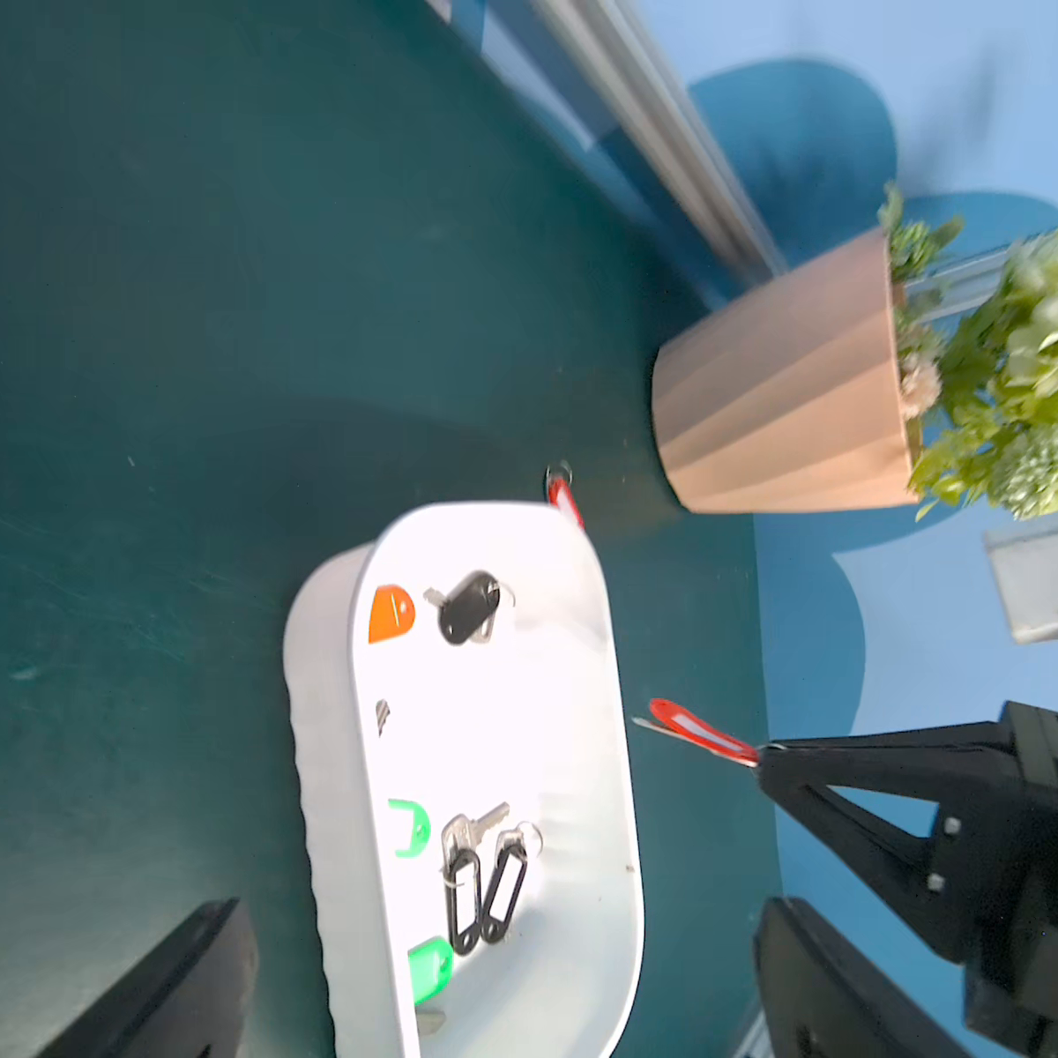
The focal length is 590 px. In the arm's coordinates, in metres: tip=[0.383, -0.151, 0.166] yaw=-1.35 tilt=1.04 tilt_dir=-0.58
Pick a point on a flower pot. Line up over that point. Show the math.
Flower pot: pixel (777, 420)
Where the gripper would land: (142, 782)
Gap right in the image ≈ 0.356 m
Gap up in the image ≈ 0.198 m
Image right, in the arm's axes = (cos(yaw), sin(yaw)) = (cos(-1.35), sin(-1.35)) = (0.219, -0.976)
Image up, in the arm's axes = (-sin(yaw), cos(yaw)) = (0.976, 0.219)
Move = gap right × image right + gap up × image up = 0.356 × (0.219, -0.976) + 0.198 × (0.976, 0.219) = (0.271, -0.304) m
Goal = tip + move = (0.383, -0.151) + (0.271, -0.304) = (0.654, -0.455) m
Length of the move = √(0.271² + (-0.304)²) = 0.407 m
Lined up already (within 0.02 m)? 0.407 ≥ 0.02, so no
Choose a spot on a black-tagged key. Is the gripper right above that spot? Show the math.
Black-tagged key: pixel (472, 604)
Where the gripper would land: (142, 782)
Gap right in the image ≈ 0.142 m
Gap up in the image ≈ 0.063 m
Image right, in the arm's axes = (cos(yaw), sin(yaw)) = (cos(-1.35), sin(-1.35)) = (0.219, -0.976)
Image up, in the arm's axes = (-sin(yaw), cos(yaw)) = (0.976, 0.219)
Move = gap right × image right + gap up × image up = 0.142 × (0.219, -0.976) + 0.063 × (0.976, 0.219) = (0.093, -0.125) m
Goal = tip + move = (0.383, -0.151) + (0.093, -0.125) = (0.476, -0.276) m
Length of the move = √(0.093² + (-0.125)²) = 0.156 m
Lined up (within 0.02 m)? 0.156 ≥ 0.02, so no
